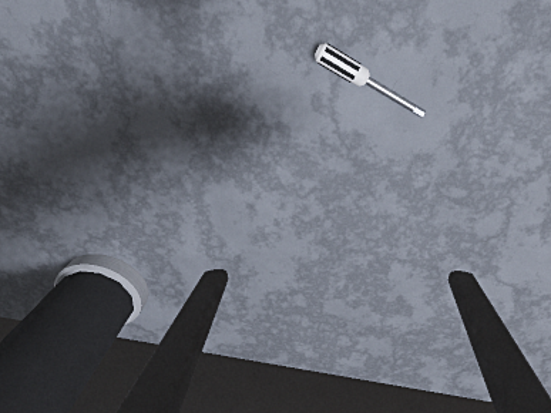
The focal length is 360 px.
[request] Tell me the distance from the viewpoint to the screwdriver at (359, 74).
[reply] 26.0 cm.
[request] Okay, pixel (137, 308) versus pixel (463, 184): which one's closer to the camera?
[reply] Pixel (463, 184).
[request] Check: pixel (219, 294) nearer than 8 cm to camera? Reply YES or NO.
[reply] NO.
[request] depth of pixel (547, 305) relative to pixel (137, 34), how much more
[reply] 7.1 cm.
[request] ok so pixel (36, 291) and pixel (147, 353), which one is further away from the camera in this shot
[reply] Pixel (147, 353).
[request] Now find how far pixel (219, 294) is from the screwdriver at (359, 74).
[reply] 21.0 cm.
